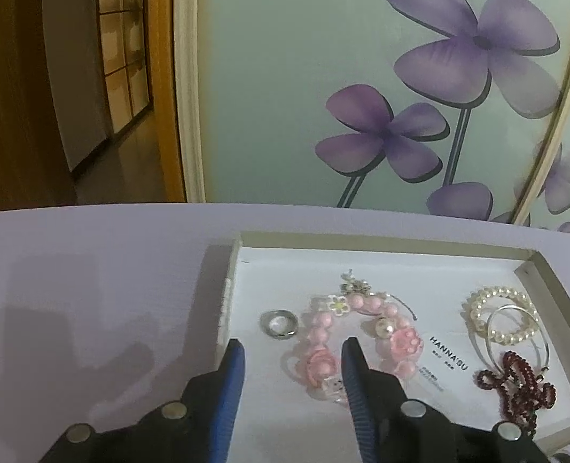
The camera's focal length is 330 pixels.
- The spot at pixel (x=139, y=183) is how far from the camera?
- It's roughly 190.3 centimetres from the lens.
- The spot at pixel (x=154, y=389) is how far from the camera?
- It's roughly 17.2 centimetres from the lens.
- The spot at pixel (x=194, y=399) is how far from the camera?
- It's roughly 8.0 centimetres from the lens.
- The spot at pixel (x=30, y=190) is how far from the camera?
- It's roughly 120.4 centimetres from the lens.
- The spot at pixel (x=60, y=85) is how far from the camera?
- It's roughly 139.9 centimetres from the lens.
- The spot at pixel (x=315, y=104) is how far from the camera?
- It's roughly 58.3 centimetres from the lens.
